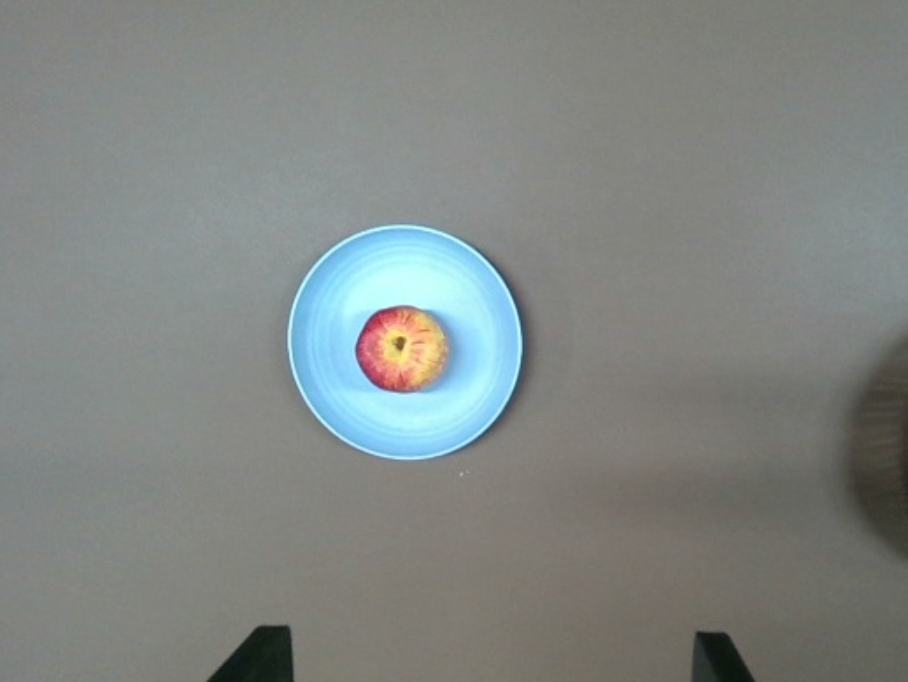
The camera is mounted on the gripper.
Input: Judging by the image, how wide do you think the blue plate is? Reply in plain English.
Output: That'd be about 0.197 meters.
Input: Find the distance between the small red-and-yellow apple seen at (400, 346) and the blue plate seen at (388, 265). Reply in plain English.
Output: About 0.085 meters apart.
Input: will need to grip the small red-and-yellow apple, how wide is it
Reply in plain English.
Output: I'd estimate 0.072 meters.
